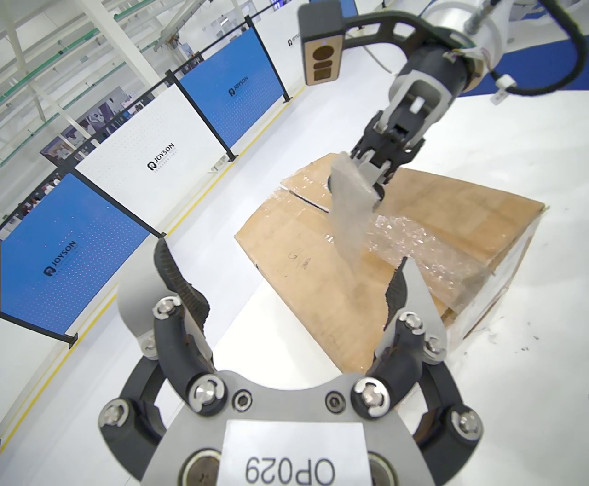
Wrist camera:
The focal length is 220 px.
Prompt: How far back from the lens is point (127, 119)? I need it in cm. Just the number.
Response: 212.2

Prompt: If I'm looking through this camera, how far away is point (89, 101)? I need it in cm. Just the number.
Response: 355.6

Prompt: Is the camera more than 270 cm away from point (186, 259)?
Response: nope

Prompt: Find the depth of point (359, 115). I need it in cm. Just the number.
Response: 211.0

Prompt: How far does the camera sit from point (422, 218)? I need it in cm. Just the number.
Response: 22.7

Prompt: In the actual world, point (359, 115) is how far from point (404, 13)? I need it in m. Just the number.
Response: 2.342

